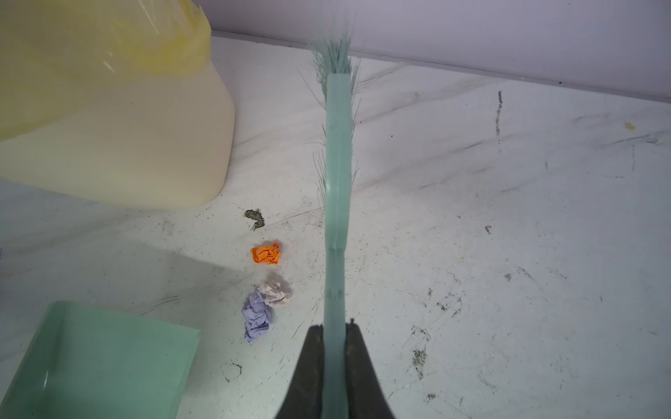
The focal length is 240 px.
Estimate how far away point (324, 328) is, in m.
0.085
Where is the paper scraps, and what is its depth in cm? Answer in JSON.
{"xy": [266, 252], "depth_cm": 29.6}
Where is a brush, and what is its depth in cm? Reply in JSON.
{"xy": [337, 181], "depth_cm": 9.0}
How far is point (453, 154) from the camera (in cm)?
32.7
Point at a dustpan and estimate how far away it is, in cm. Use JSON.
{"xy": [98, 359], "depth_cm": 20.8}
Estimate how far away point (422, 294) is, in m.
0.282
